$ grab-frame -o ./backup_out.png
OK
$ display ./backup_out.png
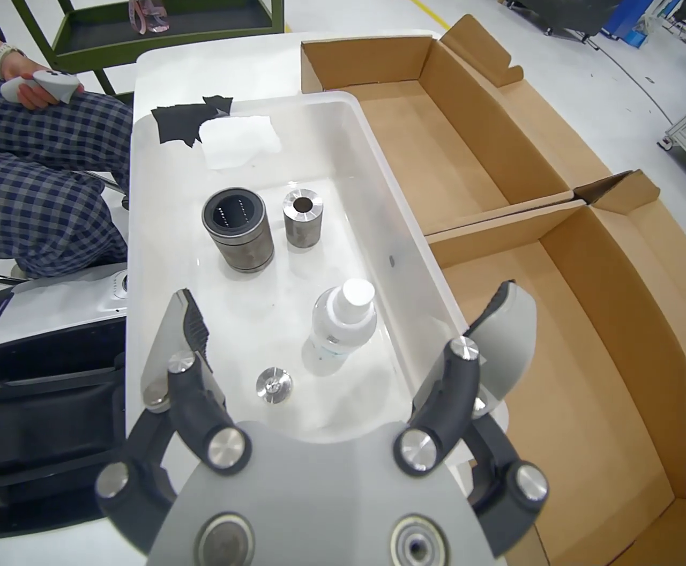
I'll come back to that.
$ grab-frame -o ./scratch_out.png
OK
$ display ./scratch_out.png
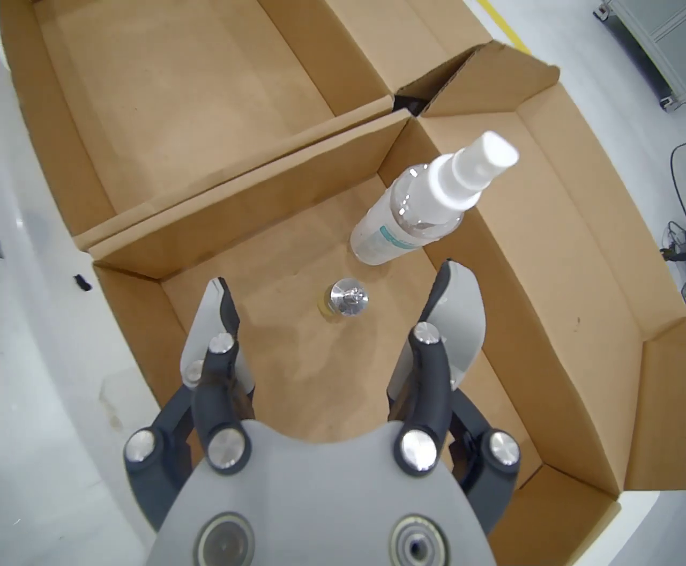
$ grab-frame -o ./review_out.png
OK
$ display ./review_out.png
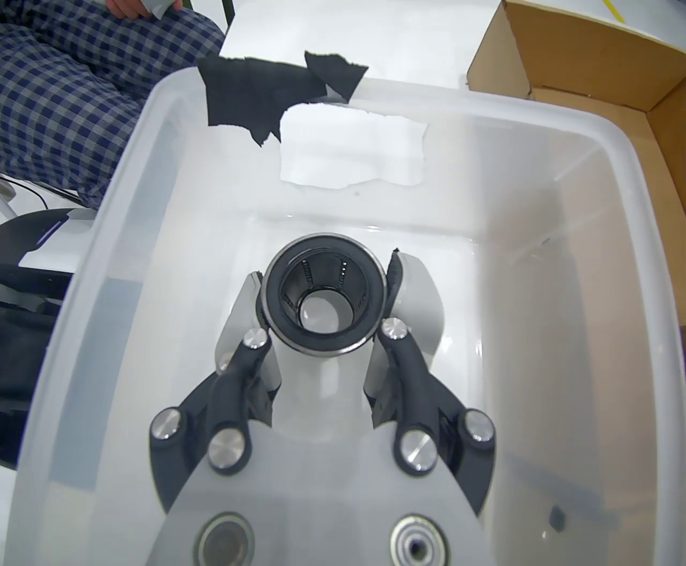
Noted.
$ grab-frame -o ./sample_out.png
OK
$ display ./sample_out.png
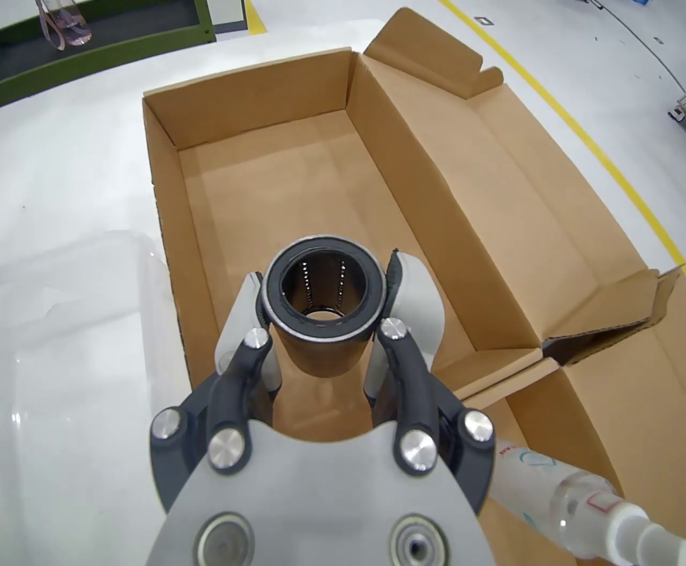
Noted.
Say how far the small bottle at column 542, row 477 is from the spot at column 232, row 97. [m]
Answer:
About 0.378 metres apart.
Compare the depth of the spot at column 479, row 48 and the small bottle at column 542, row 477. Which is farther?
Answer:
The spot at column 479, row 48 is further.
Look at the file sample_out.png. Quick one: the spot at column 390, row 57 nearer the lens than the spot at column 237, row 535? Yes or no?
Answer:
no
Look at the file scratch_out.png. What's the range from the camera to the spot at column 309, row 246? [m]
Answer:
The depth is 0.213 metres.
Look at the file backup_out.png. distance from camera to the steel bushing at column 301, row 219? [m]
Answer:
Approximately 0.236 metres.
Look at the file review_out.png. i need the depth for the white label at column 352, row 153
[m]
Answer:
Roughly 0.128 metres from the viewpoint.
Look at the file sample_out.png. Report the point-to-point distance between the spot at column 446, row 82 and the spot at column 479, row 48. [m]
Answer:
~1.815 metres
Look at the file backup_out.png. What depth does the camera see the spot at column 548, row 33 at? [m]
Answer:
Roughly 2.331 metres.
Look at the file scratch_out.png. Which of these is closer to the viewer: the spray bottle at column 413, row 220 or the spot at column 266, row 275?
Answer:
The spray bottle at column 413, row 220 is nearer.
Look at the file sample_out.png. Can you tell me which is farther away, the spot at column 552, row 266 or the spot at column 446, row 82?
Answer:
The spot at column 446, row 82, it's more distant.
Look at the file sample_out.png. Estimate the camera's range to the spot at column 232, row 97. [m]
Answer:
Approximately 0.253 metres.
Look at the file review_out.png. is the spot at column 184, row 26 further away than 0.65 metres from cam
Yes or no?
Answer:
no
